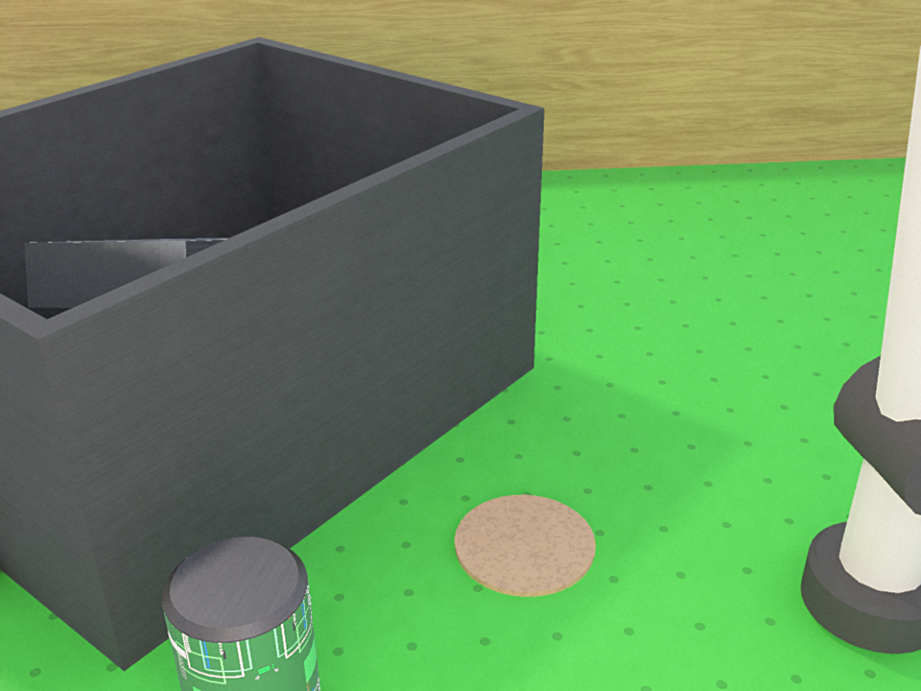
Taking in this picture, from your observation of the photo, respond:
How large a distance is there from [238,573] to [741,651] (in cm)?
29.7

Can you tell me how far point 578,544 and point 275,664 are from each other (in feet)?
0.834

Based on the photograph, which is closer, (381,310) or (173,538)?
(173,538)

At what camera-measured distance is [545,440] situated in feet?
2.499

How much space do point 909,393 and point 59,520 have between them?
1.458 ft

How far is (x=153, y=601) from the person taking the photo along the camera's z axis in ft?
1.902

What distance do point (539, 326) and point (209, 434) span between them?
1.298 feet

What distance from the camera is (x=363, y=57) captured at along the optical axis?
111.5cm

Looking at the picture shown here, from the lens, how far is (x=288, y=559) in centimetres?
48.2

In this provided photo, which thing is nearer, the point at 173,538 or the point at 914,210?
the point at 914,210

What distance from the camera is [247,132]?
89.7 cm

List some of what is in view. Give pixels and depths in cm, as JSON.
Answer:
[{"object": "coaster", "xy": [525, 545], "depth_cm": 66.0}]

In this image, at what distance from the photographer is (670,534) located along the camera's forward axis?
0.675 metres

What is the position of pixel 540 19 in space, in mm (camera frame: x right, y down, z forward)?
(87, -352, 1110)

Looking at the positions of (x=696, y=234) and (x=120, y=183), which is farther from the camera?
(x=696, y=234)

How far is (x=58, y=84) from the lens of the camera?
1103mm

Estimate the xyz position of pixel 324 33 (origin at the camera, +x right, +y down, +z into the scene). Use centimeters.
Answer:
(-14.5, -33.4, 109.8)

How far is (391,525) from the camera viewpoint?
68.3 centimetres
